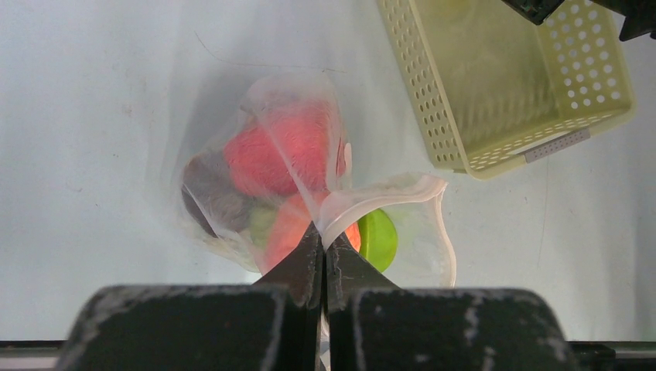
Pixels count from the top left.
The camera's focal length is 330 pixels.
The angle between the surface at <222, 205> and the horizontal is 45 deg.
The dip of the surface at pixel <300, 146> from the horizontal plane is 44 deg.
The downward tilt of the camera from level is 80 deg.
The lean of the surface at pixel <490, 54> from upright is 90 deg.
